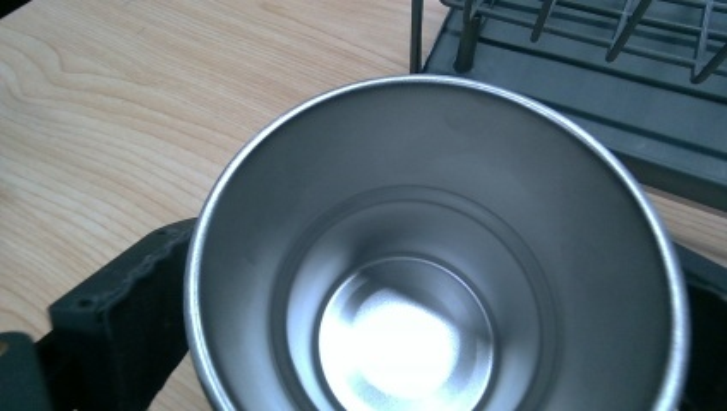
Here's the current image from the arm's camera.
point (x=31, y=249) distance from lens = 163 mm
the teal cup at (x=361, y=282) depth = not in frame
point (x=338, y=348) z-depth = 97 mm
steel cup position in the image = (x=434, y=257)
